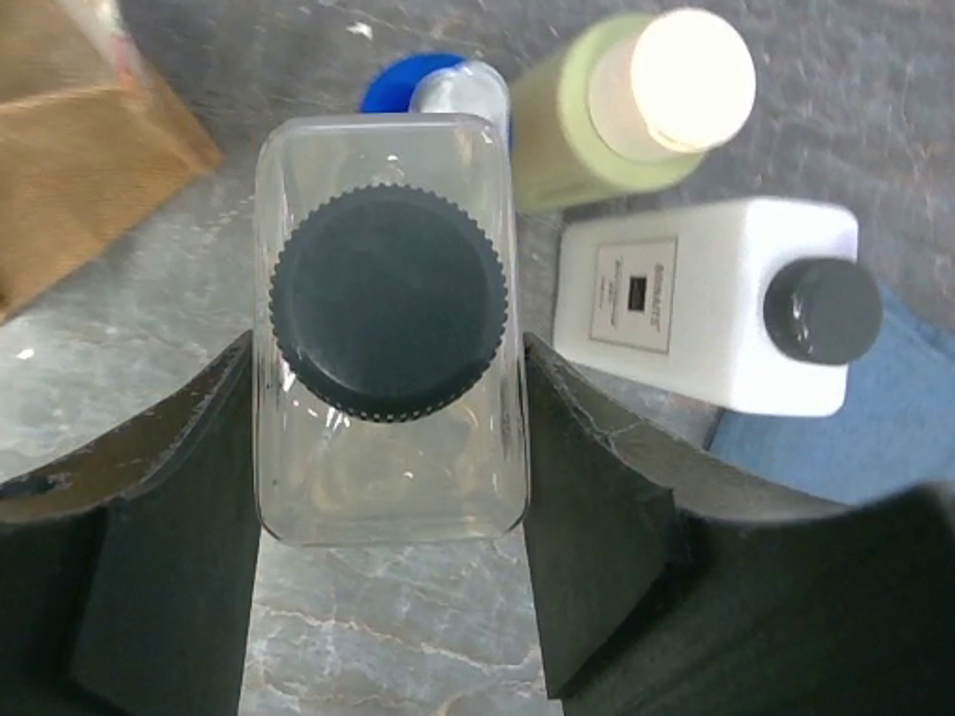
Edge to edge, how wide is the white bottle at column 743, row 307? 71 mm
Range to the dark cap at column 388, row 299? 115 mm
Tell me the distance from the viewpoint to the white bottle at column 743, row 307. 248 mm
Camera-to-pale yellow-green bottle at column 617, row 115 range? 257 mm
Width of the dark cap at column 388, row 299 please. 37 mm
